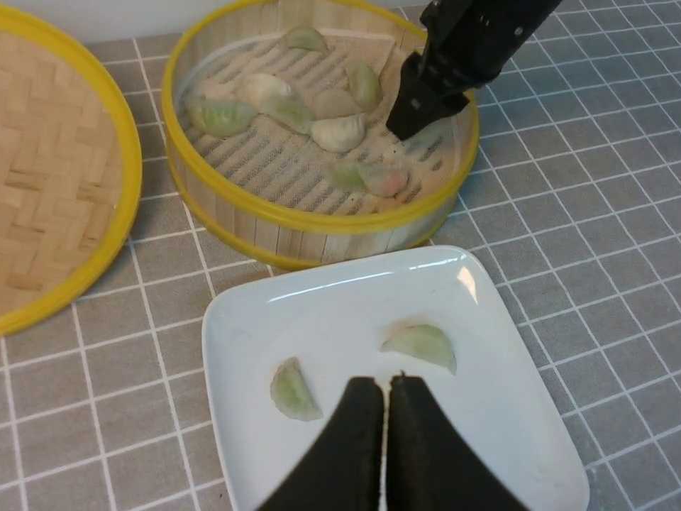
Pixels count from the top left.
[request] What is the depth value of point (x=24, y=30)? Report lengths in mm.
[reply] ~509 mm
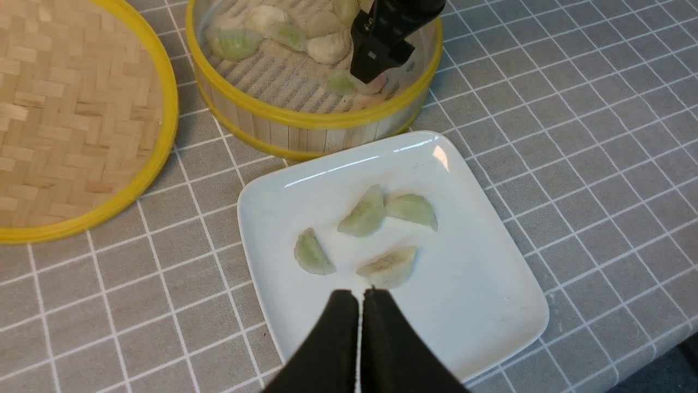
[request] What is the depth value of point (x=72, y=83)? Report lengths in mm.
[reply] ~478 mm
